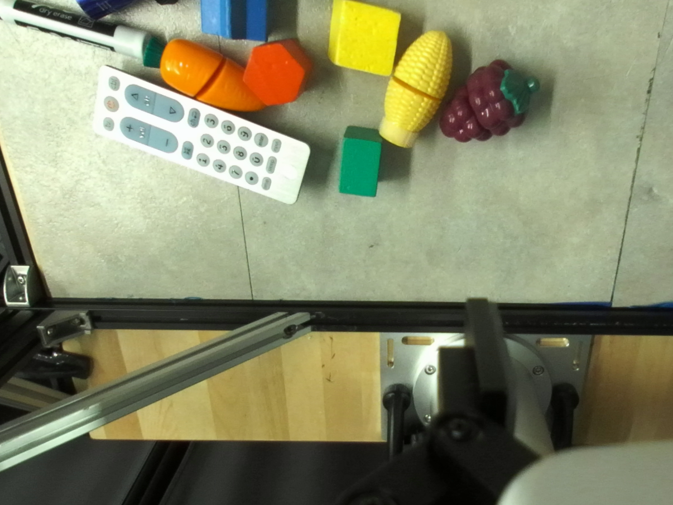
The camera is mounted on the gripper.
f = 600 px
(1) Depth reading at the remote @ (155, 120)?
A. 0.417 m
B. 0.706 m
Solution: A
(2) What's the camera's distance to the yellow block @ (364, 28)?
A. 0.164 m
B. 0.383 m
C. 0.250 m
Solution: B
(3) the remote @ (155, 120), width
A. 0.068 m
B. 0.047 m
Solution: B
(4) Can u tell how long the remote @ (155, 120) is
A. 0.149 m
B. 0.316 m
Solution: A
